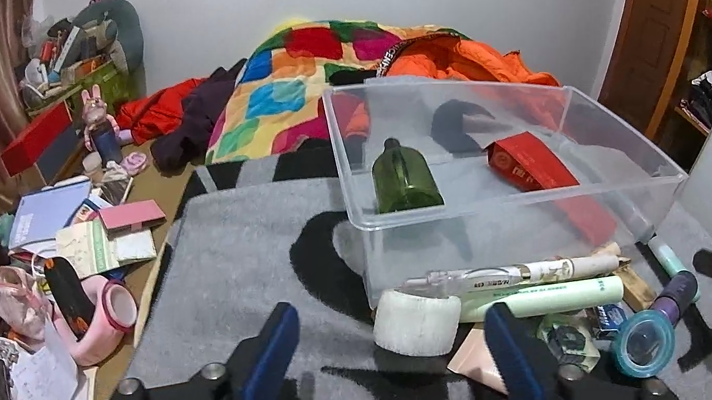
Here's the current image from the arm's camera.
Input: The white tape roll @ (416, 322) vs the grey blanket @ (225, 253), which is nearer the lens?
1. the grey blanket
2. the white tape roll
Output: 2
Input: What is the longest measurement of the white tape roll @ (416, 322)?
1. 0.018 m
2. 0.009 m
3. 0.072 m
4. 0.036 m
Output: 4
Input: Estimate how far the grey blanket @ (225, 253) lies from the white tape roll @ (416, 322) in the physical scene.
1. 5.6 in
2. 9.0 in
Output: 1
